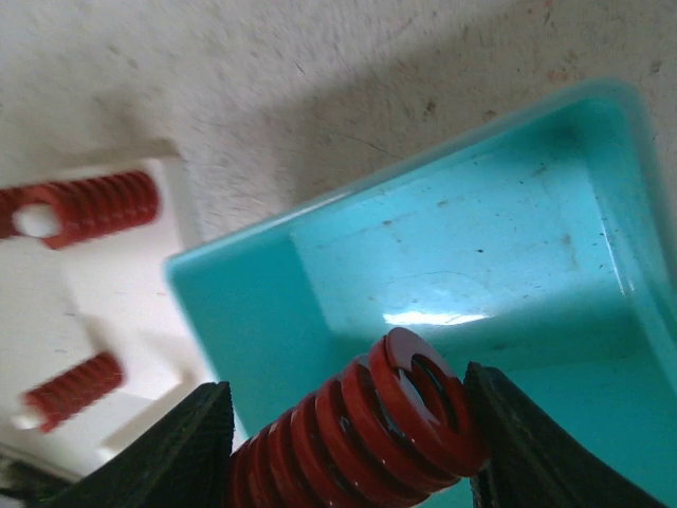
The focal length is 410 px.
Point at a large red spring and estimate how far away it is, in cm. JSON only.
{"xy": [67, 394], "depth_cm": 25.3}
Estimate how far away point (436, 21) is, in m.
0.147
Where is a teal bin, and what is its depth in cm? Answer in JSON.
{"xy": [513, 243], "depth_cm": 15.7}
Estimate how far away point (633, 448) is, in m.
0.158
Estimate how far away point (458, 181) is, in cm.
15.9
